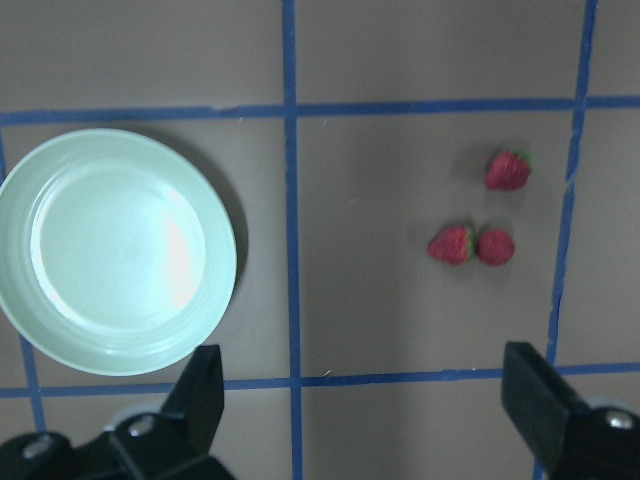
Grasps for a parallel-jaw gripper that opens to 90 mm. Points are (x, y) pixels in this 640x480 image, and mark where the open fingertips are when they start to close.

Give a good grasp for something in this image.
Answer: [[425, 267], [471, 216]]

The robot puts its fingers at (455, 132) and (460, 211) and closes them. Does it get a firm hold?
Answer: No

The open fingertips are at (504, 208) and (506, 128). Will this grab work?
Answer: Yes

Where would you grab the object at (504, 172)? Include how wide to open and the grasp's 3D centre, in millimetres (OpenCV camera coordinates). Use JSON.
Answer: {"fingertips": [[501, 200], [510, 139]], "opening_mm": 51, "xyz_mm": [148, -57, 389]}

